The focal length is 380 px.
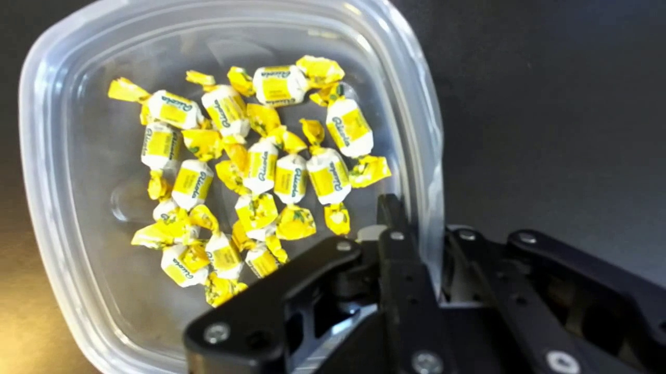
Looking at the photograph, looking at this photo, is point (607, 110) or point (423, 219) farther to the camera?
point (607, 110)

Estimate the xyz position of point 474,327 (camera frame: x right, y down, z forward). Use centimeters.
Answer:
(3.3, 3.3, 9.0)

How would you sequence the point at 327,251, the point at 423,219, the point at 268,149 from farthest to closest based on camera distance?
1. the point at 268,149
2. the point at 423,219
3. the point at 327,251

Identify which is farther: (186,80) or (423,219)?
(186,80)

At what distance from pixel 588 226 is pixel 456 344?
226 mm

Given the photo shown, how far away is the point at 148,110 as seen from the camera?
0.206m

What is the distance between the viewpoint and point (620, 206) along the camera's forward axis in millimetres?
252

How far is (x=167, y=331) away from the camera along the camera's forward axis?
0.749 feet

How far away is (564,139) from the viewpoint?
0.806 ft

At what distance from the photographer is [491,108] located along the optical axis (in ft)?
0.802

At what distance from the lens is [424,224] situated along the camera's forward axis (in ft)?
0.504

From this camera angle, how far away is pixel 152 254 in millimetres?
227

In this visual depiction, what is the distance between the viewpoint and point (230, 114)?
20.1cm

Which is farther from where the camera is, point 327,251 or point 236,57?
point 236,57

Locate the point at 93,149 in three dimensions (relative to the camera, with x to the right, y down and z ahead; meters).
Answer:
(-0.134, -0.022, 0.212)

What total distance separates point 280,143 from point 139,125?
8.3 centimetres

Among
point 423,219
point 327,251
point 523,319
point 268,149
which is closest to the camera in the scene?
point 523,319

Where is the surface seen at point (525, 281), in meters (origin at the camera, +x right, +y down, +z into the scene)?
(0.049, 0.024, 0.098)

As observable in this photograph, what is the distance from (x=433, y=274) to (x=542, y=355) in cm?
6.9

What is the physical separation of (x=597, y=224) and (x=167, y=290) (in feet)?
0.922

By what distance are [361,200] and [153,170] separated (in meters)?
0.116

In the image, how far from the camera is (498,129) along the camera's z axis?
0.247 meters
